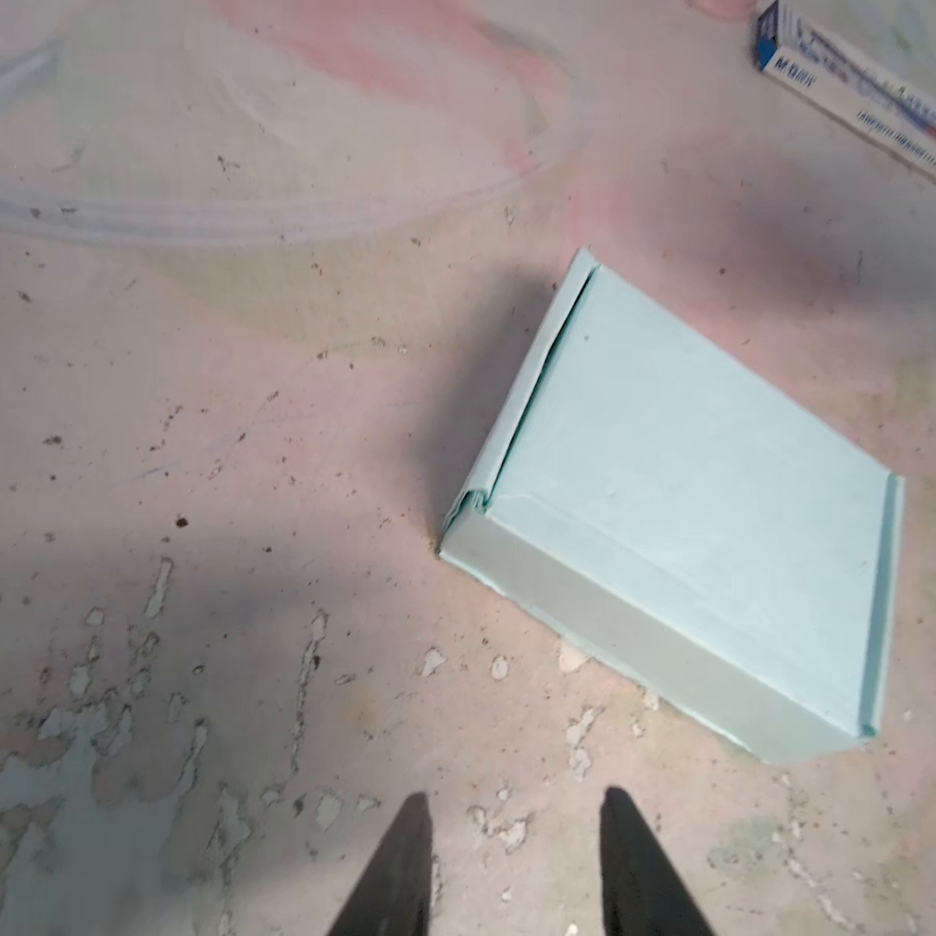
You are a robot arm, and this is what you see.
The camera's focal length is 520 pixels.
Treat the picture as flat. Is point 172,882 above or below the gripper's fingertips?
below
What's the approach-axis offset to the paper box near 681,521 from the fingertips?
8.9 cm
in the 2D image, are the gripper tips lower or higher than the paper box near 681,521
lower
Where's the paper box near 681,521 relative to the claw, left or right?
right
